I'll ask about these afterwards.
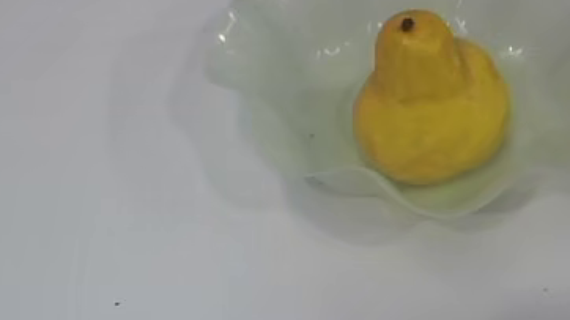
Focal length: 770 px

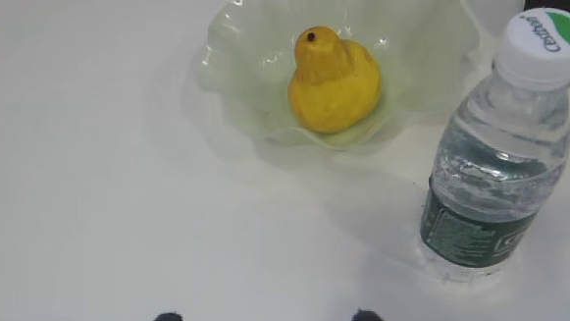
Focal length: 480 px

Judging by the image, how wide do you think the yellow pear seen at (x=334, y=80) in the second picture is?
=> 2.7 inches
